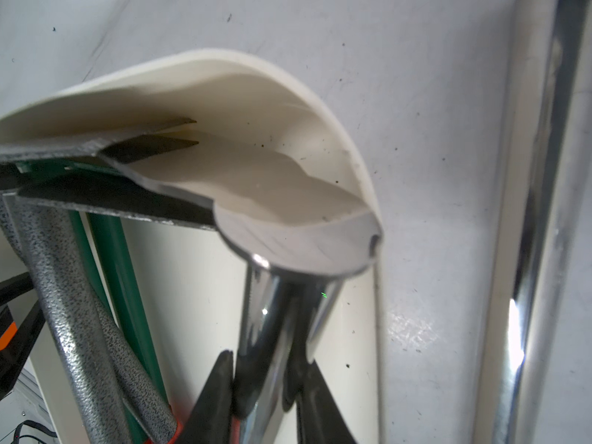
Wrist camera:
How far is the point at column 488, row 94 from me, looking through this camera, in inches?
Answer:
4.3 inches
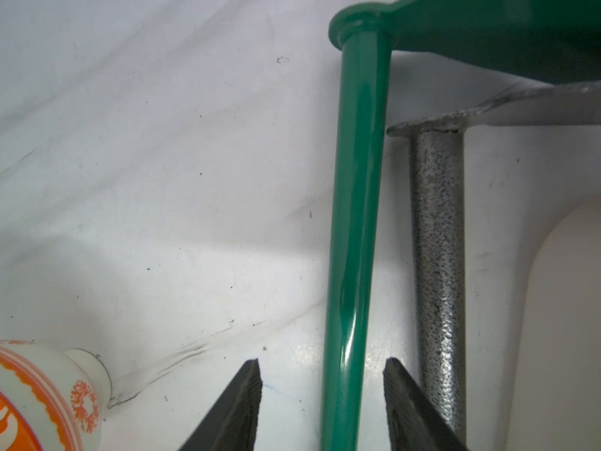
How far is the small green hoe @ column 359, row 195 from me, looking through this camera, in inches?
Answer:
4.4 inches
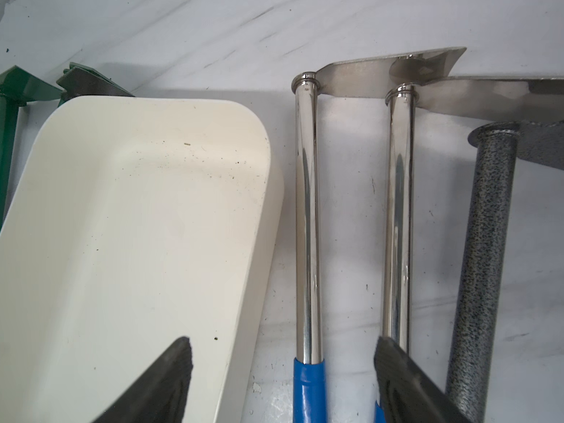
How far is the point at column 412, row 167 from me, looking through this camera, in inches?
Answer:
8.0 inches
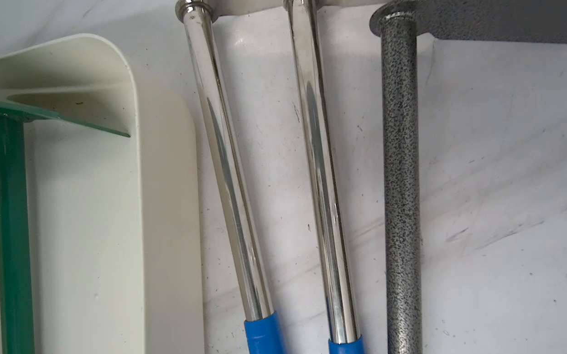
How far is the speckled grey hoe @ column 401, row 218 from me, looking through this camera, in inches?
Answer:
7.3 inches
